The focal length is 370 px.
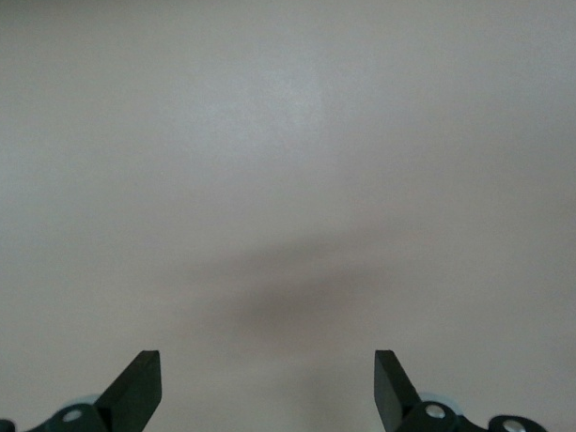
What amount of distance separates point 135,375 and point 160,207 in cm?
48.5

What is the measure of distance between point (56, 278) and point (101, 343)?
131mm

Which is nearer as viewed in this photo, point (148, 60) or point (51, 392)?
point (148, 60)

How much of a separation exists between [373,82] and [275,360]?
0.483 metres

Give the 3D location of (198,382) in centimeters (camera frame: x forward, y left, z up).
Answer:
(62.6, 15.5, -28.9)

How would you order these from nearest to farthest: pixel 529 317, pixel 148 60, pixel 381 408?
1. pixel 381 408
2. pixel 148 60
3. pixel 529 317

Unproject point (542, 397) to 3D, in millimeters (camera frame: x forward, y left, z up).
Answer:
(634, -452, -323)

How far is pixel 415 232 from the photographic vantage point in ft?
1.945

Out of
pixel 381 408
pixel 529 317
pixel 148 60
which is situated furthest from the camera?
pixel 529 317

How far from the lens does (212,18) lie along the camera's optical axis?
54.6 cm

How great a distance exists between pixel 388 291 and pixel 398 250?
2.84 inches

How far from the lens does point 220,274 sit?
1.968ft

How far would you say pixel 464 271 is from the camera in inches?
23.72

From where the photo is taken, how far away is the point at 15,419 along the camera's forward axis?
0.631 meters

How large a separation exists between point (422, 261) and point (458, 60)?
321 millimetres

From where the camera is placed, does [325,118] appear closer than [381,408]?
No

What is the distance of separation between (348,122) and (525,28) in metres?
0.304

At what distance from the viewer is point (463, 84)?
0.562m

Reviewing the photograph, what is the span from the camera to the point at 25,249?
59.3 centimetres

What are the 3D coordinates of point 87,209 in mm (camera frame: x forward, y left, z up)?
(585, 322, 10)

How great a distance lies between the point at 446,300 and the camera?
0.609m

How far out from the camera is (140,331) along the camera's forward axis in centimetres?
61.3
